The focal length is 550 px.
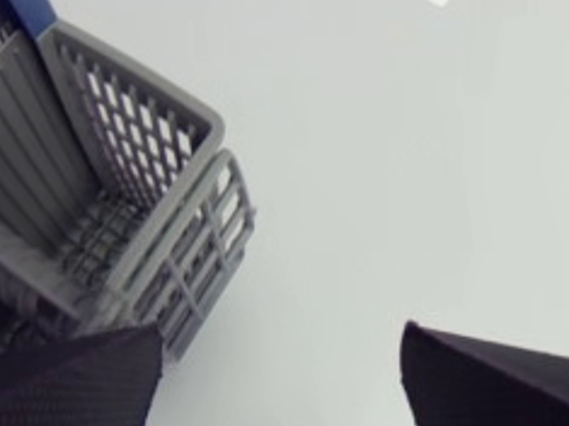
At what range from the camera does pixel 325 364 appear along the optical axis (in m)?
0.226

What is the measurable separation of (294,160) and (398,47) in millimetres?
97

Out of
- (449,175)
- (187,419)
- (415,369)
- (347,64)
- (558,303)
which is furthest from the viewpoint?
(347,64)

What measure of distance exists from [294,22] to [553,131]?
160 mm

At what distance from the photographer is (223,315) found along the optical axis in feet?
0.764

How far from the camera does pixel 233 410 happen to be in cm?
21.7

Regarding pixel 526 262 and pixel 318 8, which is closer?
pixel 526 262

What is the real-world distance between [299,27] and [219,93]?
6.4cm

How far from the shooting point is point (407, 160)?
0.880 feet

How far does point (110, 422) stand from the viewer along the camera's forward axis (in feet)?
0.290

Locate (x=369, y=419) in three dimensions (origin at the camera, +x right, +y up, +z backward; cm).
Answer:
(3.5, -8.7, -21.7)

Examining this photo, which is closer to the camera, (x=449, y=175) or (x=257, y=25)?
(x=449, y=175)

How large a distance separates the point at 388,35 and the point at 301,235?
13.5cm

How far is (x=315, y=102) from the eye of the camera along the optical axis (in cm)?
28.0

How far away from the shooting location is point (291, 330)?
23.1 centimetres

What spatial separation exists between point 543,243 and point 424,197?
66 mm

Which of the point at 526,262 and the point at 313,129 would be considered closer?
the point at 526,262

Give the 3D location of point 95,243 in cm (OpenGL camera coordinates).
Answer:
(-8.4, -1.4, -23.5)

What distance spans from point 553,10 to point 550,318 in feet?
0.697

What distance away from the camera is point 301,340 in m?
0.230

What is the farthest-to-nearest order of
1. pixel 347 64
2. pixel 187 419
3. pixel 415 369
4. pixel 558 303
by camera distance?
pixel 347 64 → pixel 558 303 → pixel 187 419 → pixel 415 369

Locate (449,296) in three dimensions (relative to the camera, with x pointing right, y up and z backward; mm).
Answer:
(74, -38, -240)

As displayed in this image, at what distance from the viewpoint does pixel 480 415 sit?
0.079m
